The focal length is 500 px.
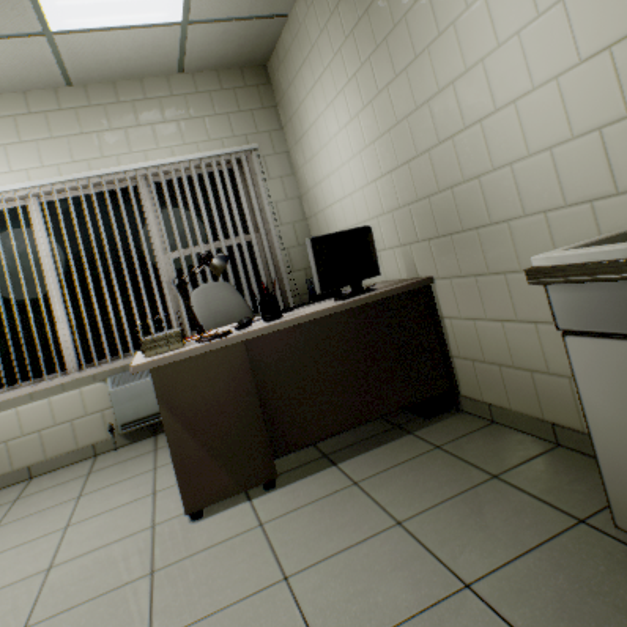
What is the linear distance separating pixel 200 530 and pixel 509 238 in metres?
2.09

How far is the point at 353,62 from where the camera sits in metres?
3.26

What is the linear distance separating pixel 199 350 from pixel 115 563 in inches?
41.0

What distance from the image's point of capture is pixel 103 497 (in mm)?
3624

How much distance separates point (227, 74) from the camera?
16.1 feet

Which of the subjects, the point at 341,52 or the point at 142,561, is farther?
the point at 341,52

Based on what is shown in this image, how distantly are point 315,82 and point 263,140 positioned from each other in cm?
121

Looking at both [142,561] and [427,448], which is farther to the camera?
[427,448]

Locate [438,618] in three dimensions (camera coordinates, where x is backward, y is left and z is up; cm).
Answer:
(-167, -39, -91)

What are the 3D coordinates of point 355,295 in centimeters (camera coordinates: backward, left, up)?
(-310, -26, 13)

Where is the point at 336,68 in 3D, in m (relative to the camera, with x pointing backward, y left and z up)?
(-3.54, -0.17, 1.85)

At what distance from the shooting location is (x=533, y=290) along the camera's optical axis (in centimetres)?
232

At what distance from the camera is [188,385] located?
2794 mm

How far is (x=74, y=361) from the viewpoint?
477cm

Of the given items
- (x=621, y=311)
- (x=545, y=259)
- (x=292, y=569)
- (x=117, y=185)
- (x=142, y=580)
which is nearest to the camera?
(x=621, y=311)

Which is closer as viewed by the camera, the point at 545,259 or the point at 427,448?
the point at 545,259

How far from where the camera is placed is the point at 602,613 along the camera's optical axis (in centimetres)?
150

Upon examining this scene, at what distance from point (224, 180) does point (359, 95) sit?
2194mm

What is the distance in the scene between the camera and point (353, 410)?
3.11 metres

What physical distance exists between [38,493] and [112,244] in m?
2.12

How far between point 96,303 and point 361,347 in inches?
114

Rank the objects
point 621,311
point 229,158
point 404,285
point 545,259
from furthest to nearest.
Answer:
point 229,158 → point 404,285 → point 545,259 → point 621,311

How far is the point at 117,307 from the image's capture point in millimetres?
4888
